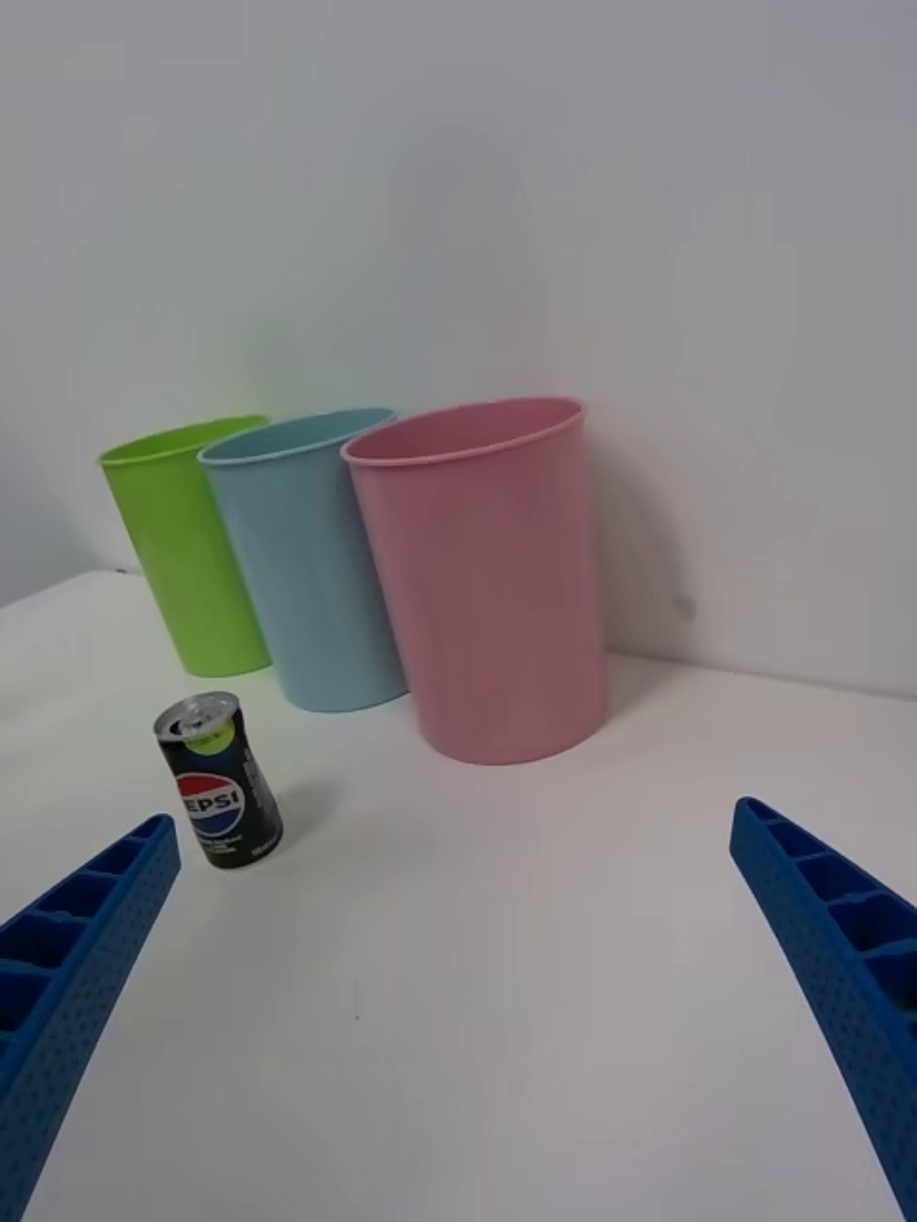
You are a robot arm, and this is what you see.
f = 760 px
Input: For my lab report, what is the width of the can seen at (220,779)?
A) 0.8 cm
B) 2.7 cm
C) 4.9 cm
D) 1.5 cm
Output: C
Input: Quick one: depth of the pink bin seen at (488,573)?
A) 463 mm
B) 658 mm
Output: A
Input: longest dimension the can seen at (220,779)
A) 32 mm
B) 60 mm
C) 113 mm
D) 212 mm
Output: C
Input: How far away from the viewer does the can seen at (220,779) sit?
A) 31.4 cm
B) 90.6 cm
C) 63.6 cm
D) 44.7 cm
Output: D
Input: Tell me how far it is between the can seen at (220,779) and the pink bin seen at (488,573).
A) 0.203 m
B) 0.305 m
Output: A
